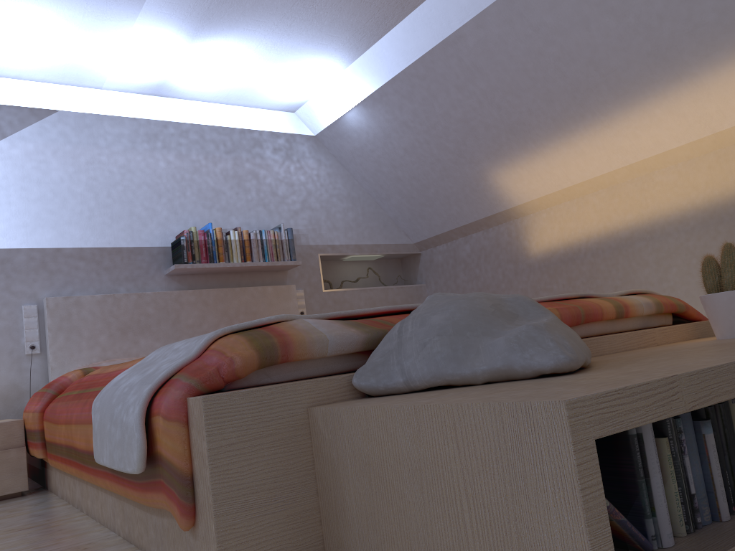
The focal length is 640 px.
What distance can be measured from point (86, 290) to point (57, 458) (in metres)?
1.76

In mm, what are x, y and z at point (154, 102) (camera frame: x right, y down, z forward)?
(-1476, -1197, 4413)

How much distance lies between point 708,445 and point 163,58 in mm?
3786

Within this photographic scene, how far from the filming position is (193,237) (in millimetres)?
4205

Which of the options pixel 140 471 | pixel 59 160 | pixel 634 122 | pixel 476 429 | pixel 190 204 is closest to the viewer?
pixel 476 429

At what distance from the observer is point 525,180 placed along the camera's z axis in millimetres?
4284

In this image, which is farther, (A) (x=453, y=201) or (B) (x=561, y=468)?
(A) (x=453, y=201)

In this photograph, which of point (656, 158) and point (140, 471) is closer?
point (140, 471)

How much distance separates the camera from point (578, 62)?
3.47 meters

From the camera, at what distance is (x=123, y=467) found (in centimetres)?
136

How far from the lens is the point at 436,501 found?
0.96m

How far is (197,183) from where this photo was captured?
4.48 meters

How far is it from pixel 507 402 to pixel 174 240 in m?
3.70

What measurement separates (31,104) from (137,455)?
136 inches

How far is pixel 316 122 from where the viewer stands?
196 inches

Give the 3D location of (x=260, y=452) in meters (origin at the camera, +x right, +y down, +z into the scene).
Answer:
(-0.20, 0.34, 1.21)

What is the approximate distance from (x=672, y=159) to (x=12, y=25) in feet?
12.1

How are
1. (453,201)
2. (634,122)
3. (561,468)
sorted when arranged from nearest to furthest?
(561,468) < (634,122) < (453,201)

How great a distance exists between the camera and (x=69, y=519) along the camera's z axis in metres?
2.08

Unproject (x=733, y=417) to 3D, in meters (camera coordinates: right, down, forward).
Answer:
(0.64, 0.25, 1.11)

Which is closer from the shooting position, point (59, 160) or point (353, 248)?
point (59, 160)

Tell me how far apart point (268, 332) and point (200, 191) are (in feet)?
10.8

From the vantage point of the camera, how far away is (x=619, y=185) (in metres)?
3.91
